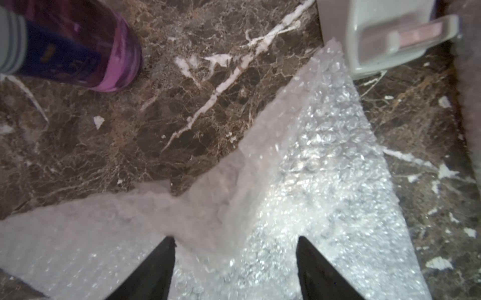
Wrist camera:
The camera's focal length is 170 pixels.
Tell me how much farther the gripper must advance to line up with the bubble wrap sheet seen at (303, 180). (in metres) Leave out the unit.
0.059
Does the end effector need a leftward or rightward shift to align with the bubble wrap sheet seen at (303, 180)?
right
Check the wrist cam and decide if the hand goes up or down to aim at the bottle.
up
